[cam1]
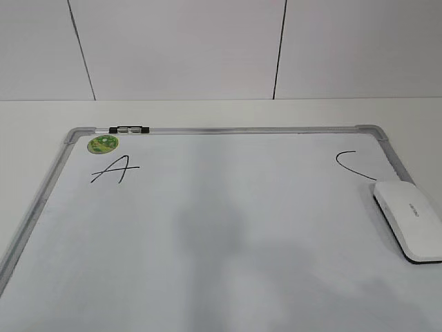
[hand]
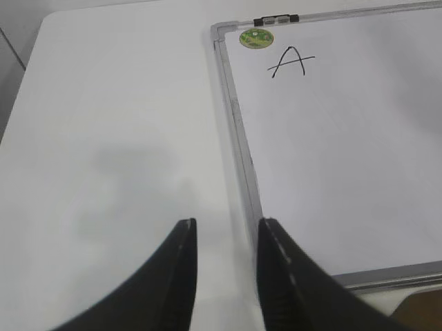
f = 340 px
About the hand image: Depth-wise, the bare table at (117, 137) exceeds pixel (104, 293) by 0.12 m.
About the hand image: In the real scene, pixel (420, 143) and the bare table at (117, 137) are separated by 0.40 m, point to point.
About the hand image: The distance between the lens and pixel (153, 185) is 0.41 m.
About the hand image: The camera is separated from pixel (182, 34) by 0.59 m.
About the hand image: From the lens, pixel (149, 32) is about 0.60 m away.
